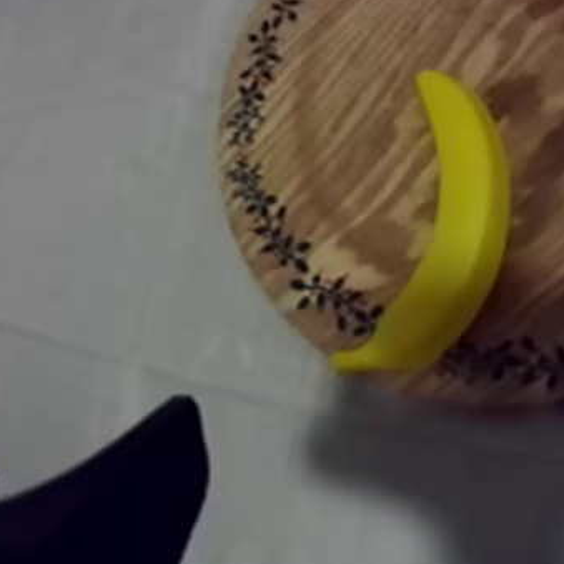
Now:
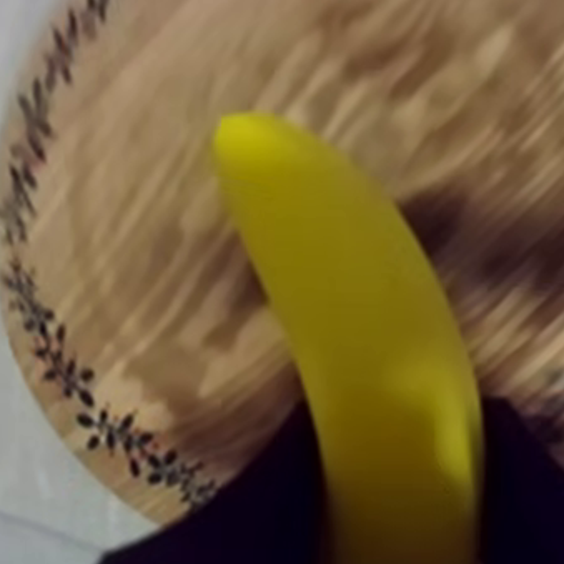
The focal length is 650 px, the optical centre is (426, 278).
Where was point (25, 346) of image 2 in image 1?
[246, 226]
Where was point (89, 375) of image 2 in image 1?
[305, 246]
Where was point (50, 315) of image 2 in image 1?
[272, 199]
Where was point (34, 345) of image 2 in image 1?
[254, 224]
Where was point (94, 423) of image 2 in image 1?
[306, 286]
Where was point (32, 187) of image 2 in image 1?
[260, 100]
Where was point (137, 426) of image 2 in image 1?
[347, 287]
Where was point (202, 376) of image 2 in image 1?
[410, 242]
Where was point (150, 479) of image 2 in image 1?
[356, 332]
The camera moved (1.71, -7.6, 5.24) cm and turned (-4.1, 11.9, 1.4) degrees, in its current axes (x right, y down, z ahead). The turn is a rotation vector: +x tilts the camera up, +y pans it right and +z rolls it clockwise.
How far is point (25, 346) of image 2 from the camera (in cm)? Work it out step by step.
Same point in image 1: (246, 226)
Lens distortion: too large to triangulate
Estimated depth ≈ 24.6 cm
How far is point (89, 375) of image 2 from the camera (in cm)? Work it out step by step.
Same point in image 1: (305, 246)
Lens distortion: too large to triangulate
Estimated depth ≈ 24.4 cm
